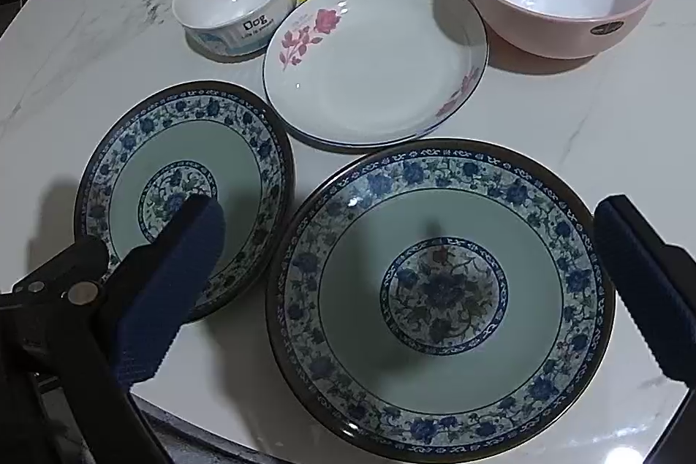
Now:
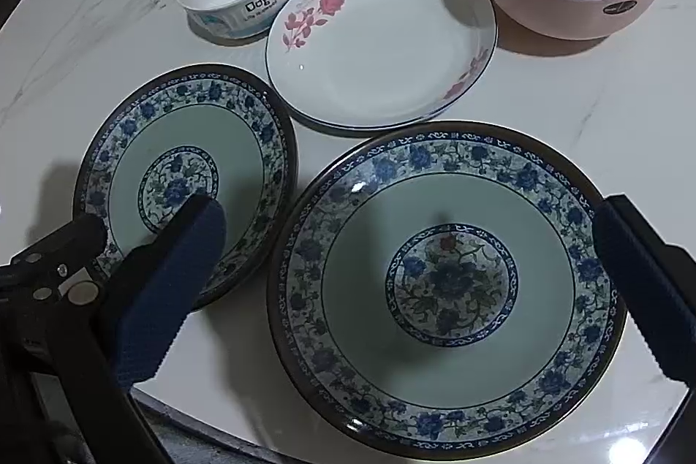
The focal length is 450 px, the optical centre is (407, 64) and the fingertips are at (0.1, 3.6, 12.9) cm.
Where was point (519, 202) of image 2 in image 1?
[509, 216]
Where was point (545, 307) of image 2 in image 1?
[533, 316]
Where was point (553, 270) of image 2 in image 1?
[541, 281]
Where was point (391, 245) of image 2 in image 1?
[385, 257]
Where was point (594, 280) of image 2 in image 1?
[581, 291]
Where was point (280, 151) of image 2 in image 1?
[277, 167]
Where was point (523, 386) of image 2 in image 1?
[513, 392]
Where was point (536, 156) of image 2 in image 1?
[525, 171]
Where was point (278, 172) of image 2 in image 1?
[275, 186]
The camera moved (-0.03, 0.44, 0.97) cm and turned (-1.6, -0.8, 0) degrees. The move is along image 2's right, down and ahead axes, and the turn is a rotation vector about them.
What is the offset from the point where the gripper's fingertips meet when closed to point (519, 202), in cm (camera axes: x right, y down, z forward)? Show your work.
Same point in image 1: (509, 216)
Lens distortion: small
Corrected for the turn = (509, 216) rotated by (1.6, 0.8, 0) degrees = (515, 203)
Parallax in x = 515 − 519 = -4 px, too small to triangulate
Depth by eye ≈ 24.7 cm
Right of the camera ≈ 6.5 cm
Down from the camera ≈ 8.0 cm
Offset = (right, down, depth) − fingertips = (6.5, 8.0, 24.7) − (0.1, 3.6, 12.9) = (6.4, 4.4, 11.8) cm
Would the fingertips close on that exact spot? no
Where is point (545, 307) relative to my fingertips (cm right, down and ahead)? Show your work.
Same point in image 1: (533, 316)
Lens distortion: too large to triangulate
Depth by eye ≈ 20.7 cm
Right of the camera ≈ 7.3 cm
Down from the camera ≈ 13.0 cm
Offset = (right, down, depth) − fingertips = (7.3, 13.0, 20.7) − (0.1, 3.6, 12.9) = (7.2, 9.4, 7.8) cm
Would the fingertips close on that exact spot? no
